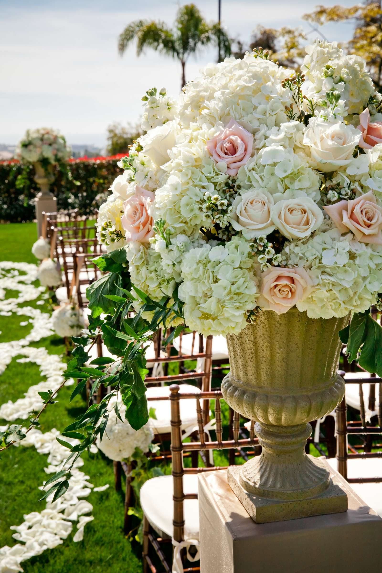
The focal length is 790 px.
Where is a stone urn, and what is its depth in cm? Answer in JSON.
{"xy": [285, 412], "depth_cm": 165.5}
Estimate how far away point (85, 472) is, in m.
3.414
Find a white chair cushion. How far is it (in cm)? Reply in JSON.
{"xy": [165, 505], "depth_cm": 233.5}
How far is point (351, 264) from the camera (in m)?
1.466
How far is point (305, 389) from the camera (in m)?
1.662
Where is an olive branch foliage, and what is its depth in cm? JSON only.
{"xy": [119, 368], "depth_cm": 159.0}
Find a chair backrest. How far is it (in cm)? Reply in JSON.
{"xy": [197, 446], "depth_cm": 213.5}
